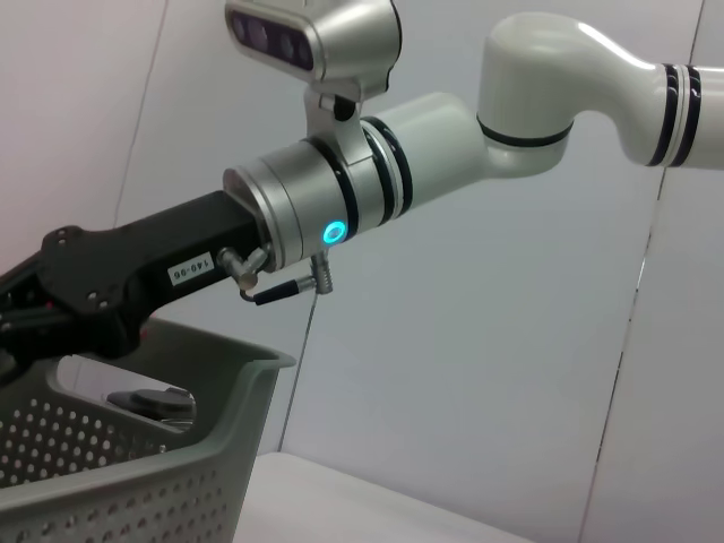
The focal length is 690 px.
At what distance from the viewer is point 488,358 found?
0.853 metres

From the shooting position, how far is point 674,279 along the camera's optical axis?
0.800m

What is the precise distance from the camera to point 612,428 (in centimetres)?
80.7

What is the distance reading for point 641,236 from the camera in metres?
0.815

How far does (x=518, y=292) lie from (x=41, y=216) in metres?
0.555

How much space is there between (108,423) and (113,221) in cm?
19.6

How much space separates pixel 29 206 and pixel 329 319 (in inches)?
18.68

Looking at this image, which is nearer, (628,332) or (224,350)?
(224,350)

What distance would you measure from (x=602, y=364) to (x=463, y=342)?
164mm

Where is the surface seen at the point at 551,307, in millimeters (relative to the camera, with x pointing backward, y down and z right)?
(-838, 38, 239)

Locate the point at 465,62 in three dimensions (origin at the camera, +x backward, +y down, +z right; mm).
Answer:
(-891, -275, 143)

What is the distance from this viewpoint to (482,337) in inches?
33.74

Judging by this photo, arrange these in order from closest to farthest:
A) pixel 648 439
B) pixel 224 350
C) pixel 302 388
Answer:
1. pixel 224 350
2. pixel 648 439
3. pixel 302 388

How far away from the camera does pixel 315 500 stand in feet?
2.467

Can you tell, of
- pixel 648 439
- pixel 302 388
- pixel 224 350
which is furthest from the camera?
pixel 302 388

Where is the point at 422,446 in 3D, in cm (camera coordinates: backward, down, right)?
(-86.7, 21.4, 8.6)

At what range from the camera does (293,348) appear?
897 millimetres

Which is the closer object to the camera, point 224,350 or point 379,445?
point 224,350

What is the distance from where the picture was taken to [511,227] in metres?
0.857

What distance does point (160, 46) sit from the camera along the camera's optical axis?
57.7cm

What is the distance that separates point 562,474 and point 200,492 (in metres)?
0.611

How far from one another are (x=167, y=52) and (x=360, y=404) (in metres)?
0.497

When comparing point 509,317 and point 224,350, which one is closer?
point 224,350
